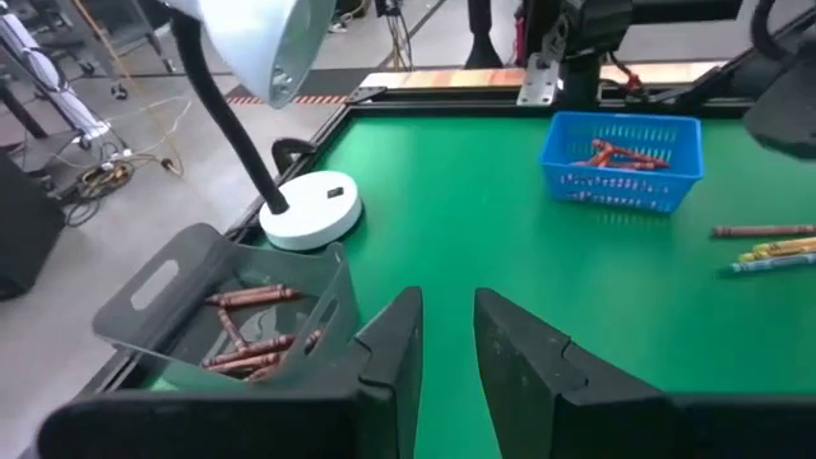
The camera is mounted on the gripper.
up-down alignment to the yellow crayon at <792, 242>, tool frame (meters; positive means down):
0.078
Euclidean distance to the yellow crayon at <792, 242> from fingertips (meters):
0.420
